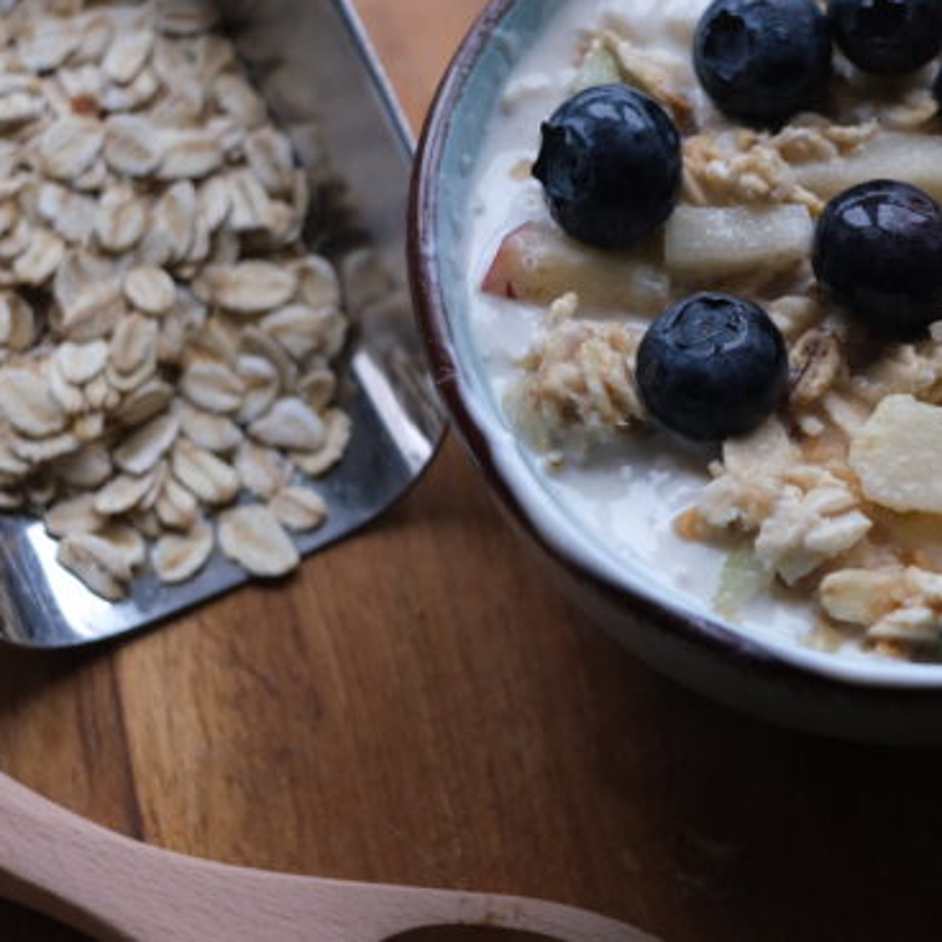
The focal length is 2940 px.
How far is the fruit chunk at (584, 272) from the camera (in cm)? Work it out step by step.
Opposite edges: (495, 251), (671, 293)
Real size ≈ 2.3 cm
Size in the image = √((671 - 495)² + (293 - 251)²) = 181 px
Depth = focal length × real size / size in the image = 2940 × 2.3 / 181 = 37.4 cm
